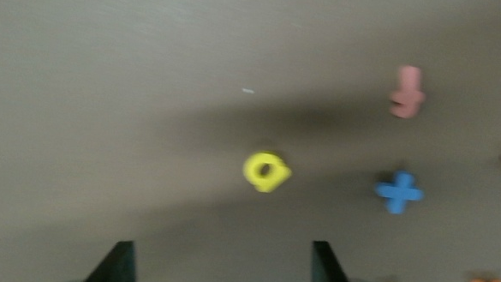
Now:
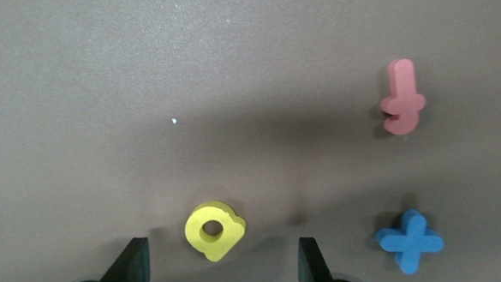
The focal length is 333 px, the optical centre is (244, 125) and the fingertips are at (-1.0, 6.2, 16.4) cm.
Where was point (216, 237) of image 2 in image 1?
[268, 176]
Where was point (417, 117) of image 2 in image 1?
[417, 107]
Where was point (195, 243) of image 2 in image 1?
[250, 178]
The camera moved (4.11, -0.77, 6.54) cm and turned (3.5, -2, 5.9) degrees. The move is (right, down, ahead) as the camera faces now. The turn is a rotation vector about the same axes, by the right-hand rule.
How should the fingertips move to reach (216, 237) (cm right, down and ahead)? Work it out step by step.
Match in image 1: (268, 176)
Lens distortion: small
Without the rotation = (268, 176) rotated by (-3.5, 2, -5.9) degrees = (286, 194)
Disparity in x = 286 − 216 = 70 px
Pixels from centre = 286 − 244 = 42 px
Depth = (focal length × move right − pixels from centre × move ahead) ÷ disparity = (333 × 4.11 − 42 × 6.54) ÷ 70 = (1368.63 − 274.68) ÷ 70 = 1093.95 ÷ 70 = 15.6 cm
Right of the camera = (x − centre x) × depth ÷ focal length = (216 − 244) × 15.6 ÷ 333 = -1.3 cm
Down from the camera = (y − centre y) × depth ÷ focal length = (237 − 125) × 15.6 ÷ 333 = 5.2 cm
Offset = (right, down, depth) − fingertips = (-1.3, 5.2, 15.6) − (-1.0, 6.2, 16.4) = (-0.3, -1.0, -0.8) cm
Between the fingers? yes
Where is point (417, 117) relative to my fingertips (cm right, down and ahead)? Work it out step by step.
Match in image 1: (417, 107)
Lens distortion: small, but there's too little parallax to triangulate reliably
Depth ≈ 15.1 cm
Right of the camera = (x − centre x) × depth ÷ focal length = (417 − 244) × 15.1 ÷ 333 = 7.8 cm
Down from the camera = (y − centre y) × depth ÷ focal length = (117 − 125) × 15.1 ÷ 333 = -0.4 cm
Offset = (right, down, depth) − fingertips = (7.8, -0.4, 15.1) − (-1.0, 6.2, 16.4) = (8.8, -6.6, -1.3) cm
Between the fingers? no
